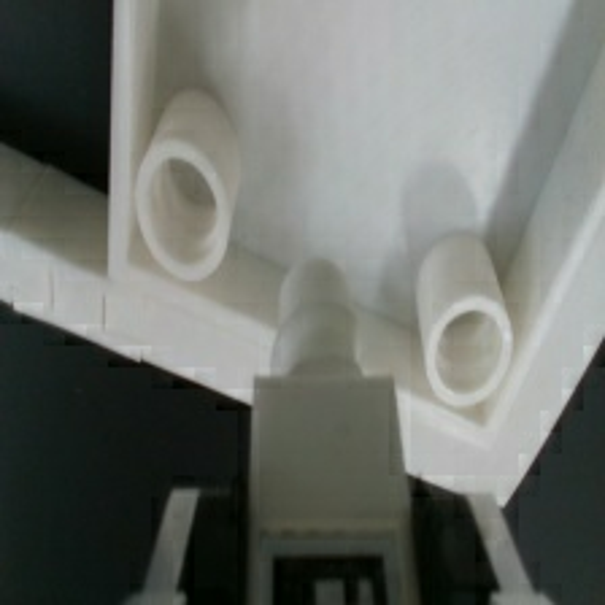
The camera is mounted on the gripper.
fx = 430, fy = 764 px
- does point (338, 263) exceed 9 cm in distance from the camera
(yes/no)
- Yes
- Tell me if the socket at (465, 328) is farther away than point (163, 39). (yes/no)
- Yes
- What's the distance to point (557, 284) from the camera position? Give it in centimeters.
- Looks like 15.9 cm.
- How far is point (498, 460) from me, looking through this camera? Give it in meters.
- The depth is 0.192 m.
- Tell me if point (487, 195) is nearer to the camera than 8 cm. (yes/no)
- No
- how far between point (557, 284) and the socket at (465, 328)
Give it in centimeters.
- roughly 3.8 cm
